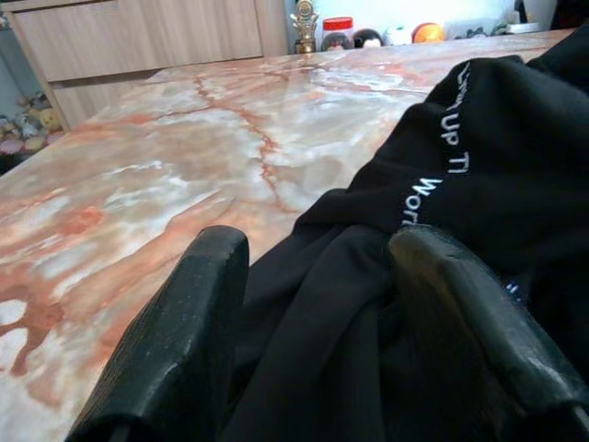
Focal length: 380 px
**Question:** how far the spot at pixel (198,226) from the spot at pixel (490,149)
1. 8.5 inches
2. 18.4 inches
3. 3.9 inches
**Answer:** 1

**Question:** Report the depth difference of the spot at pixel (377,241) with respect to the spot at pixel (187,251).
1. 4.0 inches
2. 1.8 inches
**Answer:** 1

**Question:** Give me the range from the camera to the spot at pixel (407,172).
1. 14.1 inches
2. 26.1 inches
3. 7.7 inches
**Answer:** 3

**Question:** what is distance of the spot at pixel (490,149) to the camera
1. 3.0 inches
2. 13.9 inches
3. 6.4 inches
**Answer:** 3

